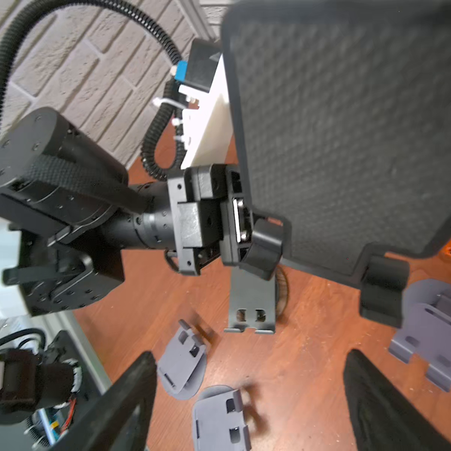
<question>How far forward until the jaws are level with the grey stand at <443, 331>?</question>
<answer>10.0 cm</answer>
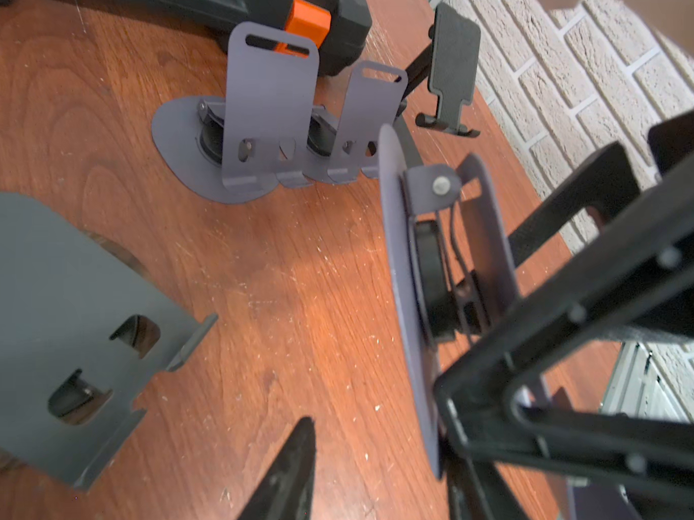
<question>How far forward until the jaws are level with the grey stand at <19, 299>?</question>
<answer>4.2 cm</answer>
